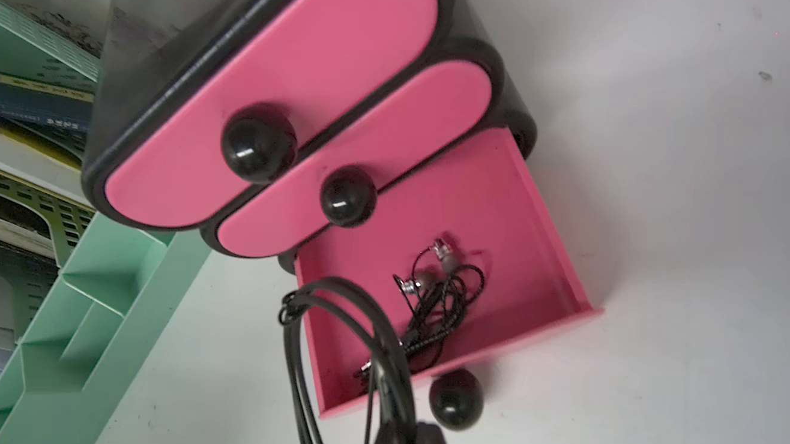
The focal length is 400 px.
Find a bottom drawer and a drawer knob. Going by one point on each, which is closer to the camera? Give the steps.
Bottom drawer: at (471, 201), depth: about 27.1 cm
Drawer knob: at (259, 141), depth: about 15.9 cm
Compare the depths: 15.9 < 27.1
Answer: drawer knob
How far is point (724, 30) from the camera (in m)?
0.231
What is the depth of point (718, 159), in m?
0.213
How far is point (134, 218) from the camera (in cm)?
20.0
